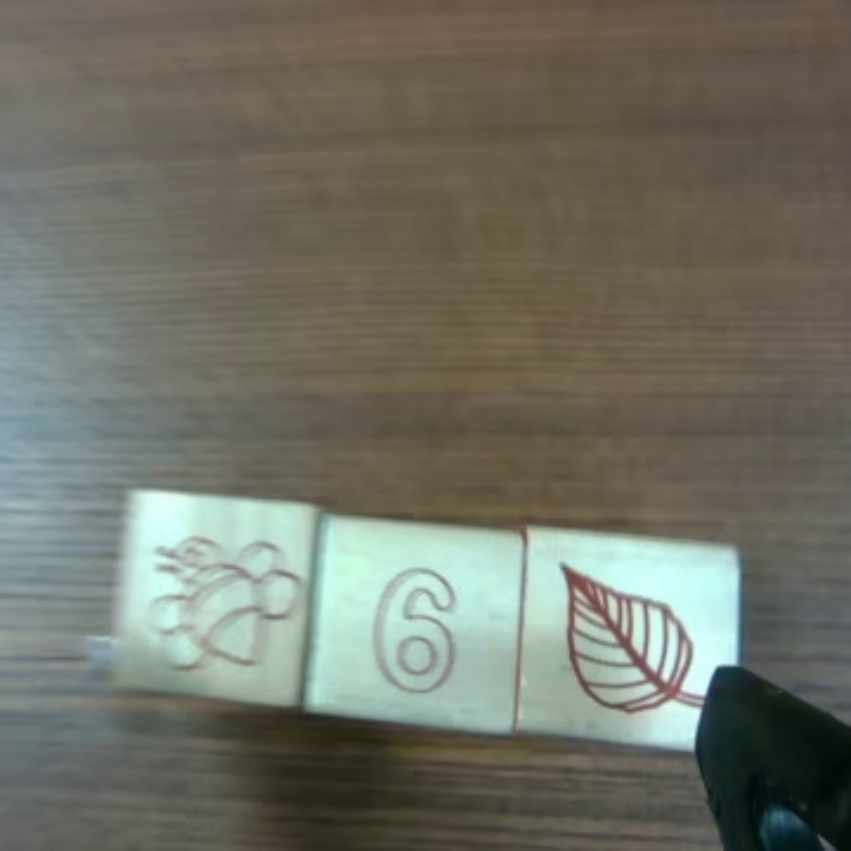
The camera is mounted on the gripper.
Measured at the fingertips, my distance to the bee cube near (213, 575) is 1.2 inches.
